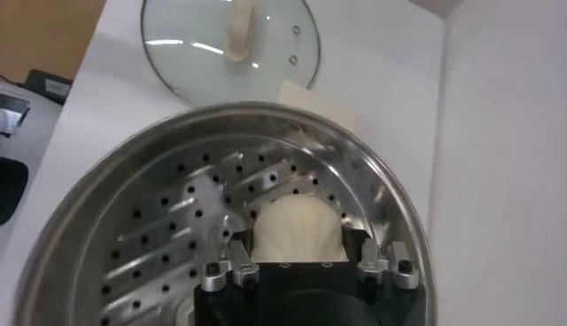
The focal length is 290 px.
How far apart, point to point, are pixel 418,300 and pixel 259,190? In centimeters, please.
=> 18 cm.
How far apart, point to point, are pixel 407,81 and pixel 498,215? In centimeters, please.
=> 28 cm.
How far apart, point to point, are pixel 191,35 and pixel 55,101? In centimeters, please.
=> 76 cm.
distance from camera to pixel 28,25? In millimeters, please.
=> 1008 mm.
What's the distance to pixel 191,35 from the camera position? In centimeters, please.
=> 46 cm.
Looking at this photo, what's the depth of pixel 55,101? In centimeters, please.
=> 93 cm.
